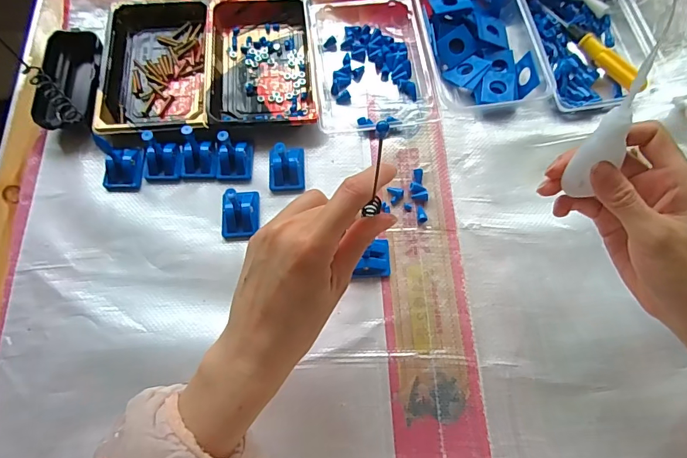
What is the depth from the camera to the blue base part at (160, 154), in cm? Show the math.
Edge pixels: (151, 131), (151, 182)
Real span across the line of sight ≈ 4.7 cm
Span in pixels = 182 - 131 = 51 px
Focal length ≈ 430 px
Distance from the camera = focal length * real span / span in pixels = 430 * 4.7 / 51 = 39.6 cm
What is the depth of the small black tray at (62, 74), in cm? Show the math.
Edge pixels: (71, 30), (60, 129)
Real span across the line of sight ≈ 10.2 cm
Span in pixels = sqrt((71 - 60)^2 + (129 - 30)^2) = 100 px
Distance from the camera = focal length * real span / span in pixels = 430 * 10.2 / 100 = 43.9 cm
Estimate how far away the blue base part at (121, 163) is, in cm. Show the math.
Edge pixels: (106, 139), (107, 191)
Real span across the line of sight ≈ 4.7 cm
Span in pixels = sqrt((107 - 106)^2 + (191 - 139)^2) = 52 px
Distance from the camera = focal length * real span / span in pixels = 430 * 4.7 / 52 = 38.9 cm
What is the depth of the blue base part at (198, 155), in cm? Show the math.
Edge pixels: (186, 124), (187, 180)
Real span across the line of sight ≈ 5.2 cm
Span in pixels = sqrt((187 - 186)^2 + (180 - 124)^2) = 56 px
Distance from the camera = focal length * real span / span in pixels = 430 * 5.2 / 56 = 39.9 cm
